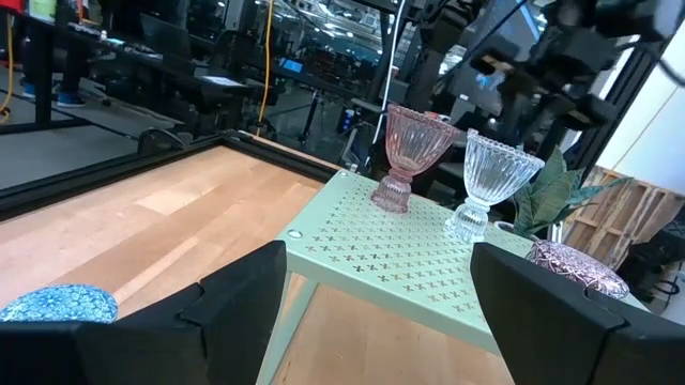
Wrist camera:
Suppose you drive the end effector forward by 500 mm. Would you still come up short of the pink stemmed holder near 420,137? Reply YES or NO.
NO.

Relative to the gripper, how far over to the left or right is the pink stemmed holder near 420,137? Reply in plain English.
The horizontal offset in the image from the tool tip to the pink stemmed holder near 420,137 is 53 mm to the right.

